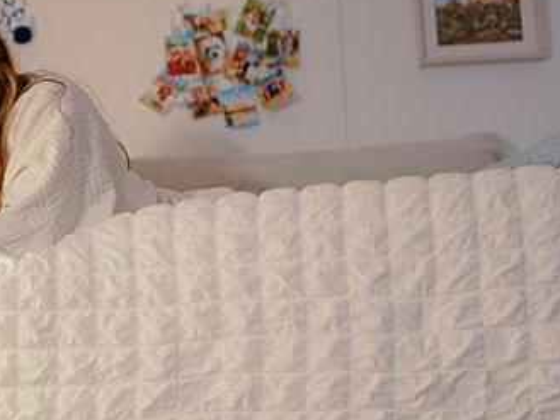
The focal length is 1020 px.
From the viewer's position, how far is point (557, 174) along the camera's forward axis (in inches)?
46.9

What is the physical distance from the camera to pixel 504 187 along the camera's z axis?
1184mm

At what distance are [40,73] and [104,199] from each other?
0.97 ft

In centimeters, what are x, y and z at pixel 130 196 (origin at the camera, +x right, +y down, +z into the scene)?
(-23, -2, 154)

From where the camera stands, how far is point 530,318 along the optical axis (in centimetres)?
113

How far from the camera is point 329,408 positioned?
111cm

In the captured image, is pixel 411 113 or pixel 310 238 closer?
pixel 310 238

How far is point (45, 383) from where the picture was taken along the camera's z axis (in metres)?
1.11

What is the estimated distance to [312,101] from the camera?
2.37m

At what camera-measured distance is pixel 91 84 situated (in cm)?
236

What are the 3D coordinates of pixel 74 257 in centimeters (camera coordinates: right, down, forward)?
(-24, 5, 117)

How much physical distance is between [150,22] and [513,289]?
4.76 feet

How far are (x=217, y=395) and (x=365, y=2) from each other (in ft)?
4.87

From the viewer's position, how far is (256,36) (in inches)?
93.7

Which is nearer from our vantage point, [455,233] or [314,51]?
[455,233]

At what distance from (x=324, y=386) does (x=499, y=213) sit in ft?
0.89

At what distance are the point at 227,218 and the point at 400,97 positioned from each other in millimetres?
1263

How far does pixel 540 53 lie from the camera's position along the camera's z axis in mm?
2390

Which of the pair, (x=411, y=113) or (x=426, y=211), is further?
(x=411, y=113)

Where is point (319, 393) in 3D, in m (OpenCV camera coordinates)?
(0.04, 0.20, 1.11)

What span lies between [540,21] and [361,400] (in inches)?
59.3
